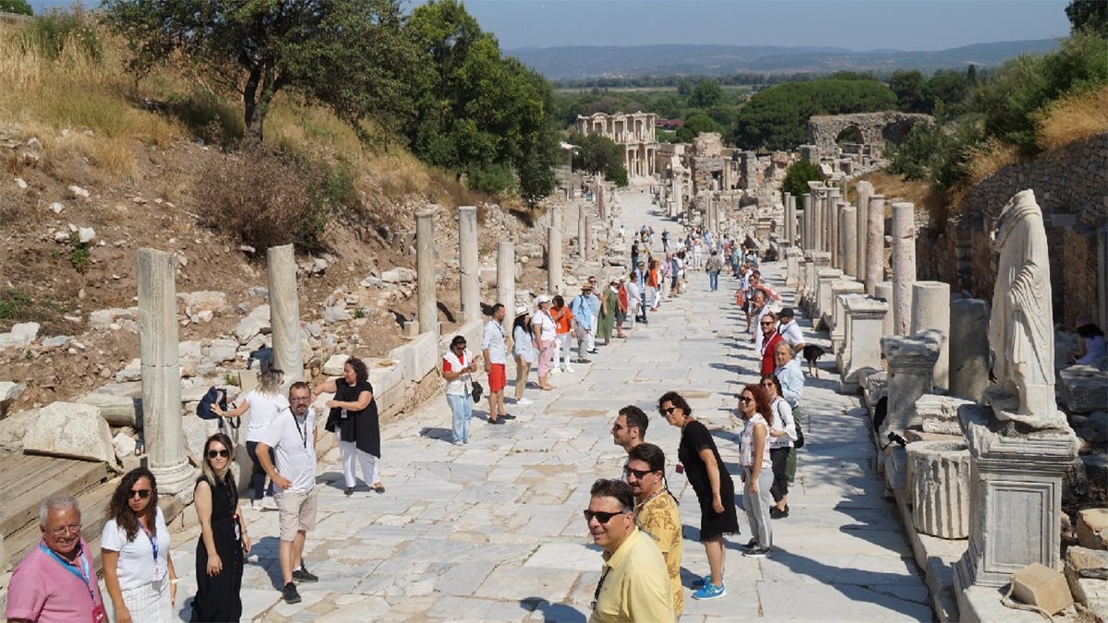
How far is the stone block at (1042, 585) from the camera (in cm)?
642.2
